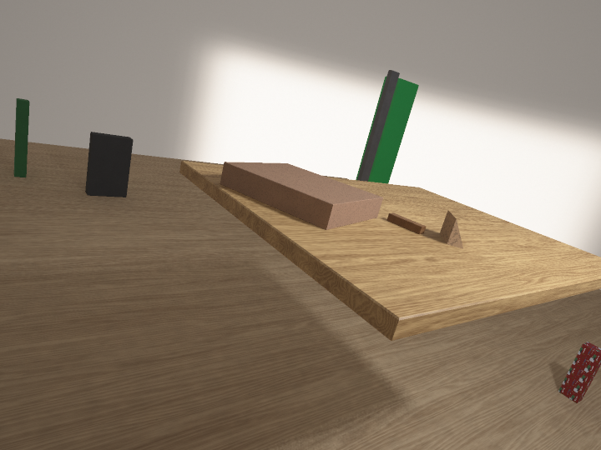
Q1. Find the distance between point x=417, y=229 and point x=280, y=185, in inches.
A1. 11.6

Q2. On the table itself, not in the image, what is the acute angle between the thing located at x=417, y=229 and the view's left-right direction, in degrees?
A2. 44

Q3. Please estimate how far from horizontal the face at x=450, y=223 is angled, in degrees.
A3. 89

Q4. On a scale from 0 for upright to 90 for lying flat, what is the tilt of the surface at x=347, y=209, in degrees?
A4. 0

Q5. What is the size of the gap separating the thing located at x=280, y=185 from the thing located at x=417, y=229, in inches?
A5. 0.8

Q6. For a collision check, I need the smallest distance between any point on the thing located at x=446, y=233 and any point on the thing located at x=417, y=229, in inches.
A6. 1.6

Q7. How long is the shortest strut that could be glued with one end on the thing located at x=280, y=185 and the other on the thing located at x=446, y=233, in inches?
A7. 5.4

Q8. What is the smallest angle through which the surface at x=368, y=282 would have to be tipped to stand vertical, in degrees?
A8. 90

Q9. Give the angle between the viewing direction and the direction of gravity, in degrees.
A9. 73

